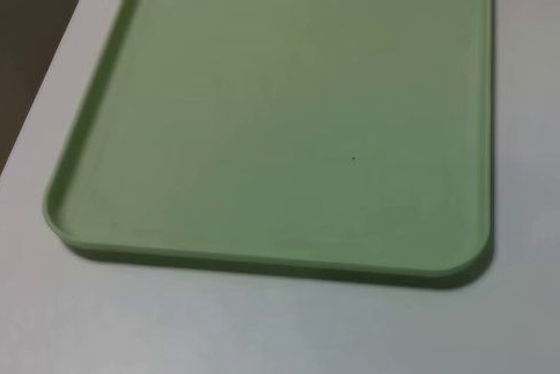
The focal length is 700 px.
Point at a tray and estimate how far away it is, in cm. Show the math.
Position in the image: (301, 138)
Opposite edges: (68, 140), (491, 143)
Apparent size = sqrt((491 - 68)^2 + (143 - 140)^2) = 423 px
True size: about 26.4 cm
Distance = focal length * true size / apparent size = 700 * 26.4 / 423 = 43.7 cm
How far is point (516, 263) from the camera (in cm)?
39.9
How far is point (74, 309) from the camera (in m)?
0.39
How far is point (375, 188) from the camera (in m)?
0.42
